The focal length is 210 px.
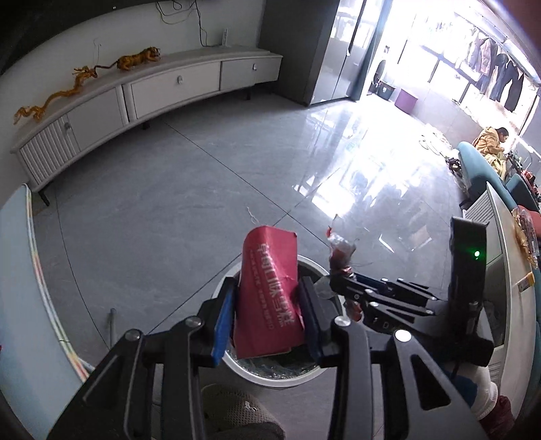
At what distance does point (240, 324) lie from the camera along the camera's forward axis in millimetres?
98

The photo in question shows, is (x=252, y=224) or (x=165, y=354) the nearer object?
(x=165, y=354)

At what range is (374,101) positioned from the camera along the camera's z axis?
2.221 meters

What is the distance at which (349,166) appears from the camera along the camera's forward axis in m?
1.069

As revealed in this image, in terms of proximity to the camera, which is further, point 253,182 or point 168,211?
point 253,182

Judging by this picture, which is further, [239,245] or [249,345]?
[239,245]

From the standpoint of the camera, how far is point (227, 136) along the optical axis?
1034mm

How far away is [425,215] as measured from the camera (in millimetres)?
991

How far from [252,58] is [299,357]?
1559 mm

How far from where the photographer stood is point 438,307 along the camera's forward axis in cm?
12.3

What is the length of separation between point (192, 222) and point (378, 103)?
112.70 inches

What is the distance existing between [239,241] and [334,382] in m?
0.558

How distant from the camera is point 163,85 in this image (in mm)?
789

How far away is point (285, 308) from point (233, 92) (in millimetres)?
1758

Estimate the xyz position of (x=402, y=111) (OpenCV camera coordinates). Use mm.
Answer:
(2150, -1863, 2416)

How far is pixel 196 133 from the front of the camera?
1015 millimetres

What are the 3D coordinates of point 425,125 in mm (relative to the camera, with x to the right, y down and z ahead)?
(2515, -1633, 2299)

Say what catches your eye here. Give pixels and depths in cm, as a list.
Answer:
- long cabinet [152,91]: 77.1 cm
- red paper packet [271,288]: 9.9 cm
- grey tiled floor [169,190]: 77.0 cm
